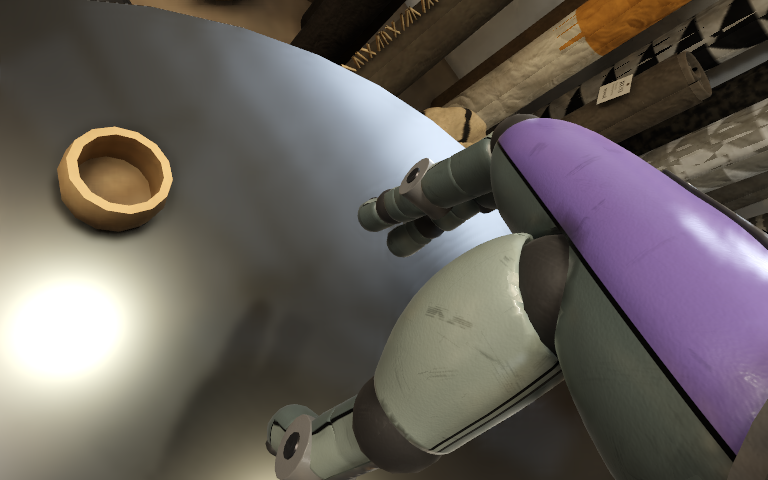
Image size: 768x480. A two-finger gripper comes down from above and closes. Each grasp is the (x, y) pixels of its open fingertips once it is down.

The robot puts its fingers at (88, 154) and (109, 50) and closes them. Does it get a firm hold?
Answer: No

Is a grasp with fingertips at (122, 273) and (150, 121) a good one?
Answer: Yes

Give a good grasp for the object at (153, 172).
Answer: [[35, 152], [182, 216]]

